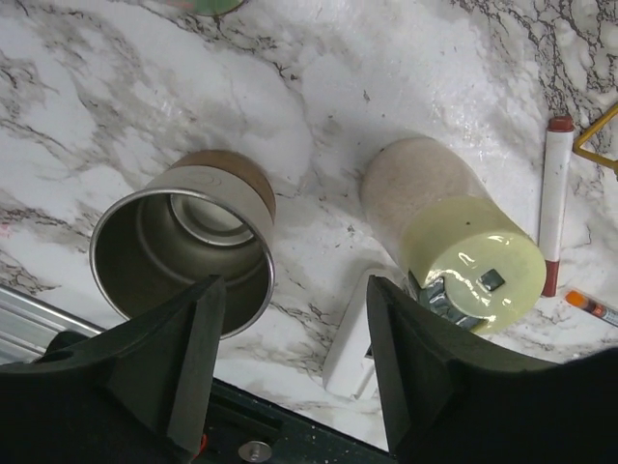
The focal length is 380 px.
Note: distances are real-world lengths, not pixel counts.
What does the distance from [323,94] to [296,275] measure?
12.0cm

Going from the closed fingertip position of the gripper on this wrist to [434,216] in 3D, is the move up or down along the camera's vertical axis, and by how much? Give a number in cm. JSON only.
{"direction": "up", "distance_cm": 2.7}

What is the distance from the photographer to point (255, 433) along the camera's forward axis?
0.33 m

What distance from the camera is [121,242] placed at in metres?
0.17

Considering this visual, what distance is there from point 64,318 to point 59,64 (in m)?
0.18

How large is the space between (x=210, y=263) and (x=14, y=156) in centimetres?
13.1

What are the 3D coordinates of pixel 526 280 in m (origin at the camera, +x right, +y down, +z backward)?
(0.078, 0.016, -0.137)

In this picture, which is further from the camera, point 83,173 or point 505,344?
point 505,344

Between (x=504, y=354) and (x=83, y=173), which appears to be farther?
(x=83, y=173)

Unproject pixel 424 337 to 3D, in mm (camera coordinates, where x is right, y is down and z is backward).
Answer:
(25, 22, -84)

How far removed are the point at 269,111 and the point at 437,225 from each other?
0.391 ft

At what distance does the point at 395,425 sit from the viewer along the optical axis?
3.89 inches

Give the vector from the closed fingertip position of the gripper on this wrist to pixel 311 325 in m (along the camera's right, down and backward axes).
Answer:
(0.006, 0.047, -0.134)

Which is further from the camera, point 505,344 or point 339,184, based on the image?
point 505,344

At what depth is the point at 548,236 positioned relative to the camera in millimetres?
244

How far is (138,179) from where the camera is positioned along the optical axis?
0.750ft

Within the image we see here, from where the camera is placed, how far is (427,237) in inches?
5.66

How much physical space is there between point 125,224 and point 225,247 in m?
0.08

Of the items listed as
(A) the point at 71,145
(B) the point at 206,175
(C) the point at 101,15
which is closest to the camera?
(B) the point at 206,175

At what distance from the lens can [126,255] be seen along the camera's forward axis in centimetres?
17.9

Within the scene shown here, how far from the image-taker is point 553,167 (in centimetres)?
22.1

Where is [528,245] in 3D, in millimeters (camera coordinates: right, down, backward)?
(75, 3, -130)

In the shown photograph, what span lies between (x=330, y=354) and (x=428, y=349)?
0.709 feet

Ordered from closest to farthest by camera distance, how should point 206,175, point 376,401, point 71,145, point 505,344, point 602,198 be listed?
point 206,175 < point 71,145 < point 602,198 < point 505,344 < point 376,401

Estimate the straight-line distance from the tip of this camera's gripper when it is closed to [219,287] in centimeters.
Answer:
2.9

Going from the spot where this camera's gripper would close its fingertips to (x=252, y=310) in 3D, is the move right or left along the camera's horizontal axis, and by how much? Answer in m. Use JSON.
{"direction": "left", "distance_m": 0.021}

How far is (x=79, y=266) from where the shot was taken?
25.7 cm
